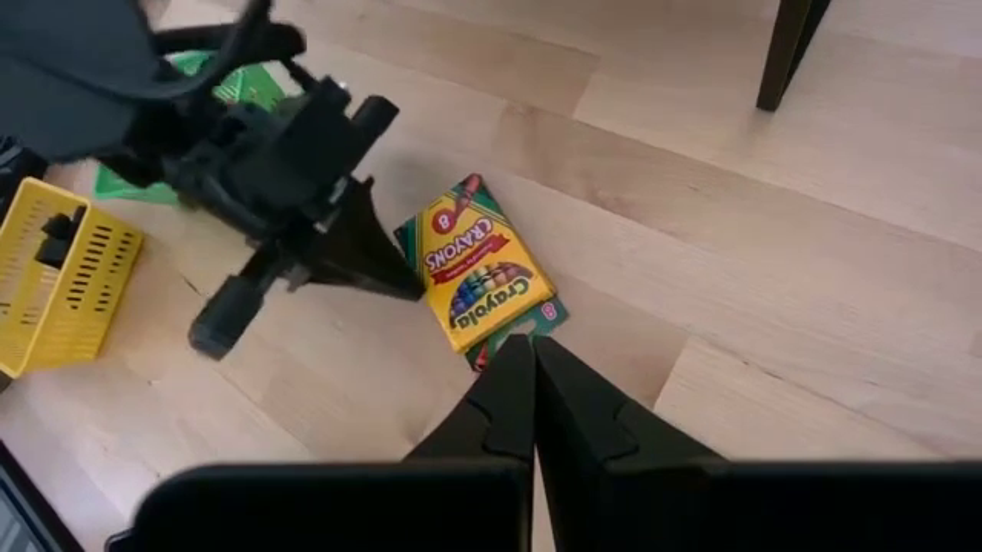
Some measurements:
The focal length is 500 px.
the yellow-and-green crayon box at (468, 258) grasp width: 6.6 centimetres.
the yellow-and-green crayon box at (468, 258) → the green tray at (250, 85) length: 24.3 centimetres.
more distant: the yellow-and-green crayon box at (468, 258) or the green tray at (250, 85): The green tray.
